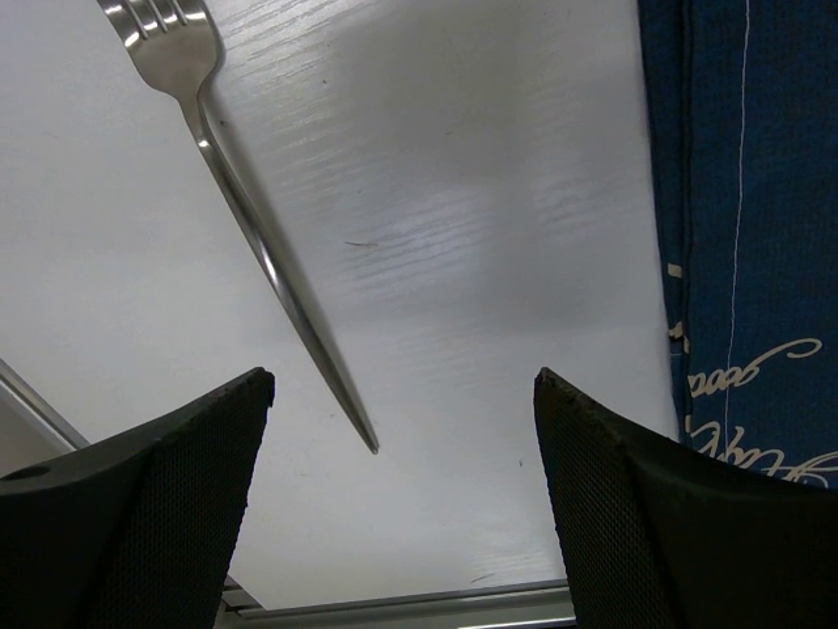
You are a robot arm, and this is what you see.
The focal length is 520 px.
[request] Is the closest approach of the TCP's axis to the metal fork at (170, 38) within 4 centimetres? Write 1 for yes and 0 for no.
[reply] 0
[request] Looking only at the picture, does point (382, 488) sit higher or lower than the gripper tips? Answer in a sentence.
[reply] Point (382, 488) is lower in the picture.
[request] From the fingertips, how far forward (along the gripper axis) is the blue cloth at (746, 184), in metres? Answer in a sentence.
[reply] Depth-wise, along the approach, the blue cloth at (746, 184) lies in front of the fingers by 0.051 metres.
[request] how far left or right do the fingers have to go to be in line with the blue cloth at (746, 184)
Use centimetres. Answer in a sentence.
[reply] The TCP must translate sideways to align with the blue cloth at (746, 184), by 10.7 centimetres right.
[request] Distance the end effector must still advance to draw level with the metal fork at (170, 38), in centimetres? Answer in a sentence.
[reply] Depth-wise, along the approach, the metal fork at (170, 38) lies in front of the fingers by 7.0 centimetres.
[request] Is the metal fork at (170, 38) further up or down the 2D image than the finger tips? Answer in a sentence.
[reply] The metal fork at (170, 38) is further up in the 2D image.
